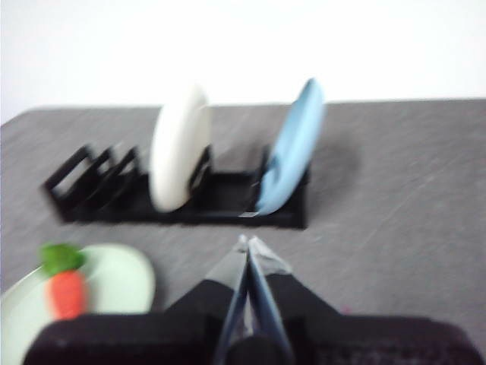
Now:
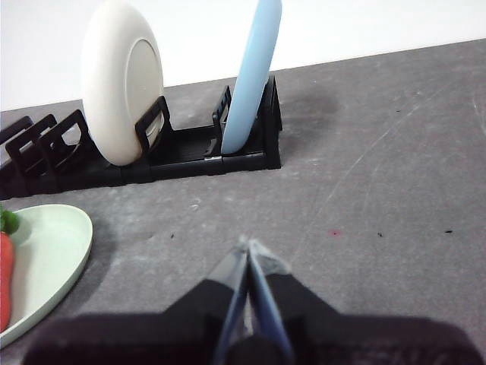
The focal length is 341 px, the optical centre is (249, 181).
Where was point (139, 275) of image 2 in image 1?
hidden
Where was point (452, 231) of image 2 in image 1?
hidden
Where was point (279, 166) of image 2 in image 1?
[304, 227]
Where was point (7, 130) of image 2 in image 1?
[71, 161]
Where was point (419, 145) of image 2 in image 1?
[427, 225]
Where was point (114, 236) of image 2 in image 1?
[166, 280]
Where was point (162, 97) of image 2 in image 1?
[210, 146]
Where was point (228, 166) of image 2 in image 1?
[261, 220]
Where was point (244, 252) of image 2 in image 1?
on the gripper
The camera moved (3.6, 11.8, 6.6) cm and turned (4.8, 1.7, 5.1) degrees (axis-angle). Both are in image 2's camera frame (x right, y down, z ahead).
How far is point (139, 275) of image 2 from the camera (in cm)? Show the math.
In image 1: hidden, so can't triangulate
Estimated depth ≈ 30.7 cm
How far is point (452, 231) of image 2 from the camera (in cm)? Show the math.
In image 1: hidden, so can't triangulate
Estimated depth ≈ 27.9 cm
